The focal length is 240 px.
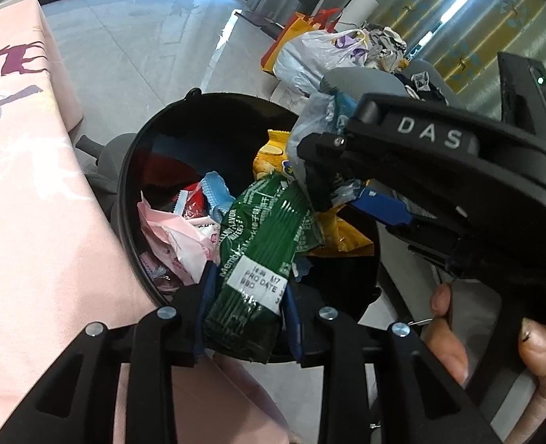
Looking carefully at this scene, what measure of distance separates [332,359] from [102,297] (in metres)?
0.110

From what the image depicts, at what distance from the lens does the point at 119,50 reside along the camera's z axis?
66.7 cm

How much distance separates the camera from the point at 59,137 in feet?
0.357

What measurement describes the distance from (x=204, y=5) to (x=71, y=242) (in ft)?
6.408

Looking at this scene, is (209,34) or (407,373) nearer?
(407,373)

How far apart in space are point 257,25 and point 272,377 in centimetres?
201.6

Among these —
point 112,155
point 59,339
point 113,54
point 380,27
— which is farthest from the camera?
point 380,27

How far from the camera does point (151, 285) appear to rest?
10.4cm

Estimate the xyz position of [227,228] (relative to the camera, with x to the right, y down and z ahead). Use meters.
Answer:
(-0.023, 0.003, 0.120)

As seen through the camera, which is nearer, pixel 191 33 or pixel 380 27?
pixel 380 27

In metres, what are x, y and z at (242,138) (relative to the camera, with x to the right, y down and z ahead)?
(-0.030, -0.084, 0.233)

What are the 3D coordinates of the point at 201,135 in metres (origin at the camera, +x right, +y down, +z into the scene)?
(-0.063, -0.076, 0.200)

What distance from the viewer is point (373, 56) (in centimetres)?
86.8

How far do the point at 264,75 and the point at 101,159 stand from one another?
100.3cm

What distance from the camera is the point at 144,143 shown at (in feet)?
0.449

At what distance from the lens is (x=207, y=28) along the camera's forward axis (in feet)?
3.403

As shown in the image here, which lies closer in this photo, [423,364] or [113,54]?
[423,364]

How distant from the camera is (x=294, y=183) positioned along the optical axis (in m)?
0.144

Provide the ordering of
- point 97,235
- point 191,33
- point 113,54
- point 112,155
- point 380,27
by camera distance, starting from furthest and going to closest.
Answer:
point 191,33, point 380,27, point 113,54, point 112,155, point 97,235

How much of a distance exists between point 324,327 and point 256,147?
8.06 inches

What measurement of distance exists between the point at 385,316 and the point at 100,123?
117.4cm

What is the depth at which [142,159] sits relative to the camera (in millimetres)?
141

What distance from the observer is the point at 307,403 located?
0.554 meters
